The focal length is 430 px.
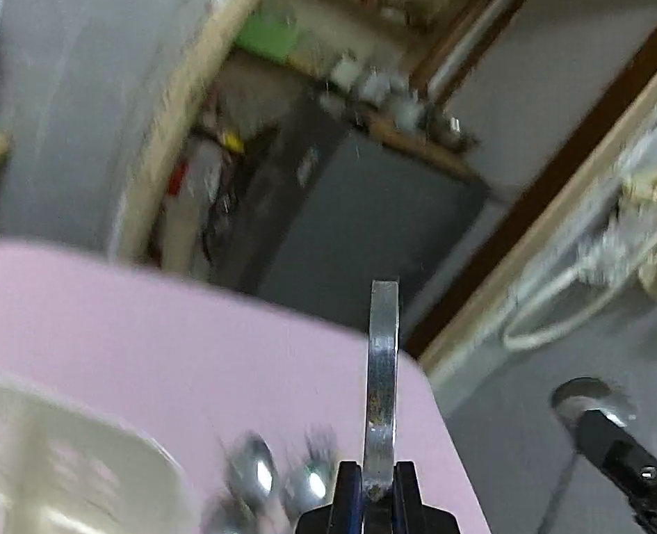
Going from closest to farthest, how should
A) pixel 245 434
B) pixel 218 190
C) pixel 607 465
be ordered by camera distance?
pixel 607 465, pixel 245 434, pixel 218 190

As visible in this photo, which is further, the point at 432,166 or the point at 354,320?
the point at 354,320

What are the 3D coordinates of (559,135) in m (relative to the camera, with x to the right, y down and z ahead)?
(0.625, -0.405, 1.050)

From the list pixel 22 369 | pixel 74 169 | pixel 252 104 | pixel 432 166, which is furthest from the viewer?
pixel 252 104

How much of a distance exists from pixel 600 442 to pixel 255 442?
0.234 metres

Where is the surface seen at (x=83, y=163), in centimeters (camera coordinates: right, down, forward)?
(-35.5, -17.0, 54.1)

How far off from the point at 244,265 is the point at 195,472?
3.650 ft

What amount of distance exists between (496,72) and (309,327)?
144.2 centimetres

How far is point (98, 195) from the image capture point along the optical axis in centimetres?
57.7

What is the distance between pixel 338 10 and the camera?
1.660 metres

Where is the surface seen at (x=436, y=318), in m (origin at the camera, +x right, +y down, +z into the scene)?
(0.258, 0.119, 0.995)

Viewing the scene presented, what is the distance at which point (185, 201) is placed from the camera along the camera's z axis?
59.57 inches

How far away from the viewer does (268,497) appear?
265 mm

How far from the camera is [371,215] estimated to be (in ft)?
3.682

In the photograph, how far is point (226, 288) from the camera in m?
1.460

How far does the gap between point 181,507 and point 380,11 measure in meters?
1.956

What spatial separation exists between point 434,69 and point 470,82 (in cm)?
21.3

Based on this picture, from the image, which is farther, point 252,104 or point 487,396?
point 252,104

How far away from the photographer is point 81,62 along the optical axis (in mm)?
462

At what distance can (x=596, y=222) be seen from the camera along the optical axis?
76.6 cm

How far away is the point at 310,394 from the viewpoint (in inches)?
14.91

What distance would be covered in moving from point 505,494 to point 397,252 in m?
0.714

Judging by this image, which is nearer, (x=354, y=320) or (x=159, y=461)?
(x=159, y=461)
